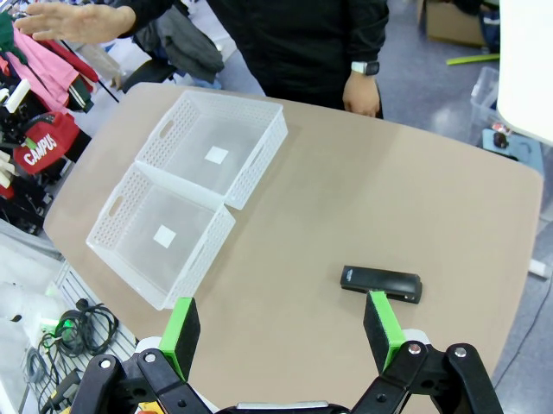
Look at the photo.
From the lens, the point at (x=201, y=93) is about 26.3 inches away.
Of the point at (x=101, y=290) and the point at (x=452, y=82), the one sitting further away is the point at (x=452, y=82).
Of the pair the point at (x=337, y=15) and the point at (x=135, y=53), the one farther out is the point at (x=135, y=53).
